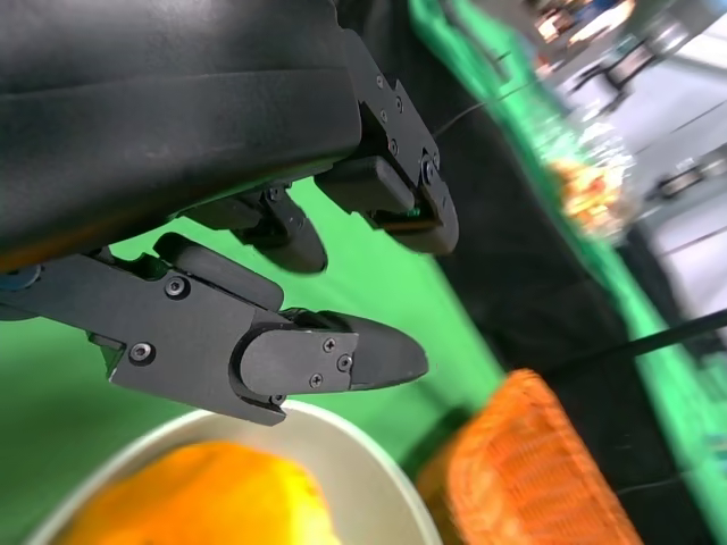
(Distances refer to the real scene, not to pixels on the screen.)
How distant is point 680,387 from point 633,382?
0.439 feet

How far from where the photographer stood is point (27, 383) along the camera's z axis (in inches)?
8.69

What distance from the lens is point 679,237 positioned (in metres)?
1.521

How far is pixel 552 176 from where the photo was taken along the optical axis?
2.523ft

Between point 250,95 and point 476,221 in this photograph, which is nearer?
point 250,95

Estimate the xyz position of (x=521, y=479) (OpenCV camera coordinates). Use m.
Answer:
(0.145, 0.198, 0.425)

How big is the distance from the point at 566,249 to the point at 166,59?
766mm

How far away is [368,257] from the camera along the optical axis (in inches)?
17.89

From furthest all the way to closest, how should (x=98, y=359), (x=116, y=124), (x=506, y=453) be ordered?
(x=506, y=453), (x=98, y=359), (x=116, y=124)

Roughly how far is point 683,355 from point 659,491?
29.1 centimetres

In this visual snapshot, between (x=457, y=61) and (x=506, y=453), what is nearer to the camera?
(x=506, y=453)

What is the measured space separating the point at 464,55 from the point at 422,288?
1.542ft

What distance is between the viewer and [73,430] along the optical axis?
0.225m

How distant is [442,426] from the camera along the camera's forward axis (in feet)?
1.404

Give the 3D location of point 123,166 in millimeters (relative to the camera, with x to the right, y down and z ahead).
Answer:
(-35, -15, 62)

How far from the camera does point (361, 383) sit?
0.404 feet

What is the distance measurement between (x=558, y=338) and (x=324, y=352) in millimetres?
752

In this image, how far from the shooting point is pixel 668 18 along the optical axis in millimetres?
750

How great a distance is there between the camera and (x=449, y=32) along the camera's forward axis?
0.747 m

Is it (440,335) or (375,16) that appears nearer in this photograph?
(440,335)

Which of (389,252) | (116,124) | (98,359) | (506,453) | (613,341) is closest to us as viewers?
(116,124)

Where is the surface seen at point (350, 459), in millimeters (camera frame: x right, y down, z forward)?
(-11, 98, 234)

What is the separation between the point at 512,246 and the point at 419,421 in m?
0.467
